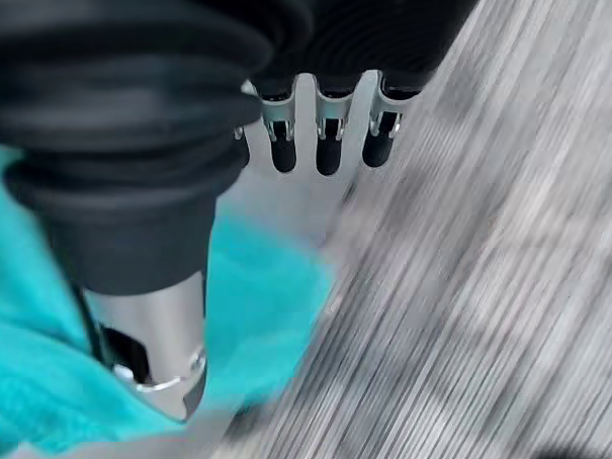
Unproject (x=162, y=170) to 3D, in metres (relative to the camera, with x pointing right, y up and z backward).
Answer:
(-0.023, 0.009, -0.051)

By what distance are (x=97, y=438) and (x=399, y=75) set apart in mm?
154

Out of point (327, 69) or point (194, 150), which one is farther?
point (327, 69)

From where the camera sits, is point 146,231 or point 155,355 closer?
point 146,231

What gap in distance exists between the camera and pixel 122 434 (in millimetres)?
104

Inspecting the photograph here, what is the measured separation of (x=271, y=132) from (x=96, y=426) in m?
0.142

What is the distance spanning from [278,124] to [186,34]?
0.120 meters

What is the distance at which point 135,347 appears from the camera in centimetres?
7.7

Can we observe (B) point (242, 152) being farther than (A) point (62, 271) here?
No

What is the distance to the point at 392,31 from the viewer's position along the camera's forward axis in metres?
0.071

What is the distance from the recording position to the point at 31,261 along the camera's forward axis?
0.300 feet

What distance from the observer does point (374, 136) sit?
0.165 m

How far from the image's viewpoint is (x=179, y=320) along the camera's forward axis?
7.6 centimetres

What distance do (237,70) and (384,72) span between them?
0.049 metres

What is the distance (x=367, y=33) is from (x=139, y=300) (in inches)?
2.92

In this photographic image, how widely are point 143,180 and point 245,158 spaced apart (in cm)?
2.5

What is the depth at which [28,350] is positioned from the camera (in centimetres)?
9.6

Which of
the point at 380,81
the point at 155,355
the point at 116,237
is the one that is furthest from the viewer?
the point at 380,81

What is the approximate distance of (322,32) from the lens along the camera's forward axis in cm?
6.8

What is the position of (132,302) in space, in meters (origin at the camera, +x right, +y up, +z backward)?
(-0.036, -0.015, -0.065)

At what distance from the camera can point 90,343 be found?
0.097 m

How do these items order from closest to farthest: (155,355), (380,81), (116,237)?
(116,237)
(155,355)
(380,81)

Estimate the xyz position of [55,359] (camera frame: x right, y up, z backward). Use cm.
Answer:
(-8.0, -4.1, -9.7)
